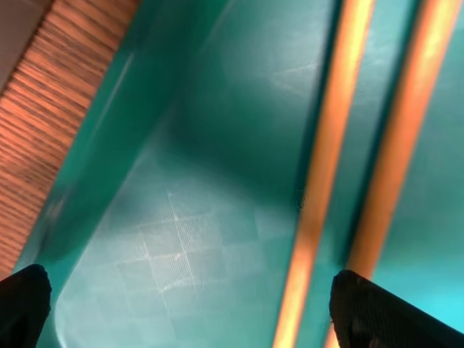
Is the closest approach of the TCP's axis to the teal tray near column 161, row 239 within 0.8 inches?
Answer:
Yes
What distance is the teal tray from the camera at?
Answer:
4.3 inches
